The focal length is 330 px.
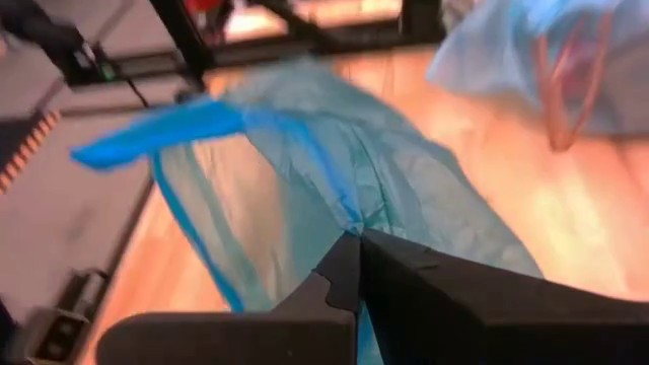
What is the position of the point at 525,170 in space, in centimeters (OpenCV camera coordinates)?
(21.0, -1.4, 34.3)

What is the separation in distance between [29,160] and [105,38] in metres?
1.188

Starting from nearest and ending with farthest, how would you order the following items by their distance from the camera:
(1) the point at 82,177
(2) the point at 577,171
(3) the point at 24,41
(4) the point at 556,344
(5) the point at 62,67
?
(4) the point at 556,344, (2) the point at 577,171, (3) the point at 24,41, (5) the point at 62,67, (1) the point at 82,177

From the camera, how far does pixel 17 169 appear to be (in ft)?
5.667

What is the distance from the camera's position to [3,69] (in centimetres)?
246.8

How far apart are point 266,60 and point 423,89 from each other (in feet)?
0.847

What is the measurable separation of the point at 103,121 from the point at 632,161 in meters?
2.213

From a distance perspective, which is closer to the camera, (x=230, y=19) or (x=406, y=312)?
(x=406, y=312)

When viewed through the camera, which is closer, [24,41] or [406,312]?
[406,312]

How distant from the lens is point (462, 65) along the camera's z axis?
395 mm

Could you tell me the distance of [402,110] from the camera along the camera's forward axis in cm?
42.5

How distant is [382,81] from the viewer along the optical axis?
464 millimetres

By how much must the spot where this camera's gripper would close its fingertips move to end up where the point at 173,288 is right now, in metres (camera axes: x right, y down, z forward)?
(-0.170, 0.090, 0.233)

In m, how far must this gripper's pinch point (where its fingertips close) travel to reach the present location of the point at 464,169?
0.288

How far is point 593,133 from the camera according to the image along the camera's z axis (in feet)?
1.149

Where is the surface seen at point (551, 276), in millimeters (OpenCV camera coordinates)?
(195, 79, 282)

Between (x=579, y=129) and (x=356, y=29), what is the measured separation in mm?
332

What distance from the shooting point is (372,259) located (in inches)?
3.35

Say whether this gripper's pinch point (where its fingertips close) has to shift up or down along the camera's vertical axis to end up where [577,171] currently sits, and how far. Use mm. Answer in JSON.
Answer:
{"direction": "up", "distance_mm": 31}

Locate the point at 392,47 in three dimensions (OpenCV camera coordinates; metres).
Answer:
(0.101, -0.207, 0.494)

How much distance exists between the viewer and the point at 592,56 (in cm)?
31.5

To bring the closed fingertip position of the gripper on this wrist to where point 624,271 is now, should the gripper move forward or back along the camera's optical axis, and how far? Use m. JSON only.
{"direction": "forward", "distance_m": 0.164}

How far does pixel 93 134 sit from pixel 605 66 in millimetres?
2156

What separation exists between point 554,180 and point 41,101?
109.31 inches

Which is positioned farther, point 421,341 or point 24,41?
point 24,41

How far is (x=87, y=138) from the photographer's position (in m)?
1.785

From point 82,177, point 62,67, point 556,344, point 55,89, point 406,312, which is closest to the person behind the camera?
point 556,344
